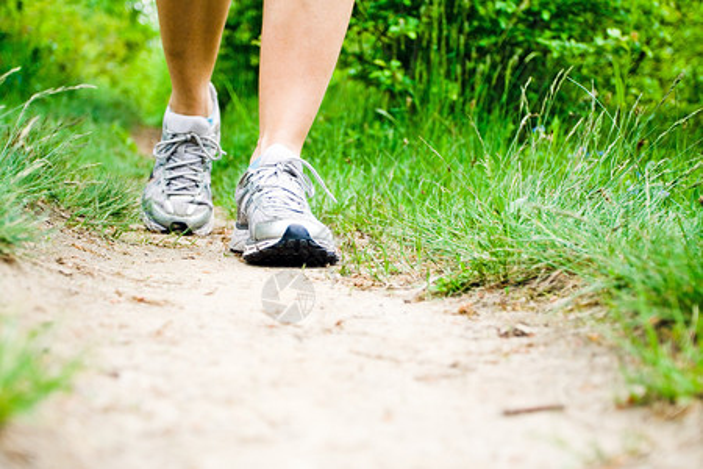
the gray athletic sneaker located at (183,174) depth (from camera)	110.1 centimetres
